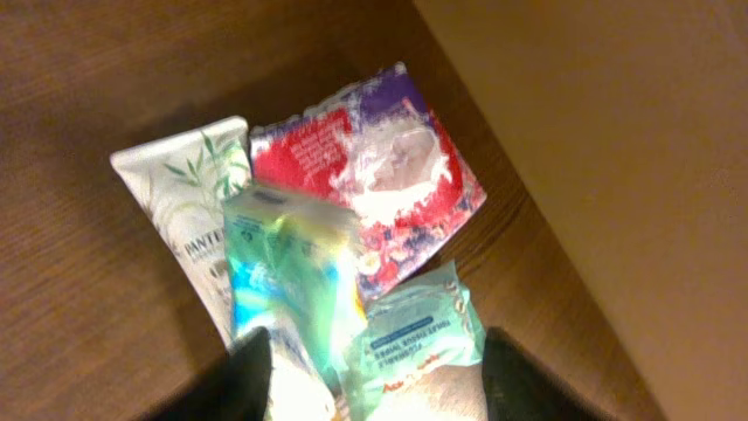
How distant is the green packet at [424, 335] from the gripper fingertips?
Roughly 7 inches.
i need the depth for the teal packet at [292, 237]
Roughly 7 inches.
Check: the teal packet at [292, 237] lies to the left of the end effector?
Yes.
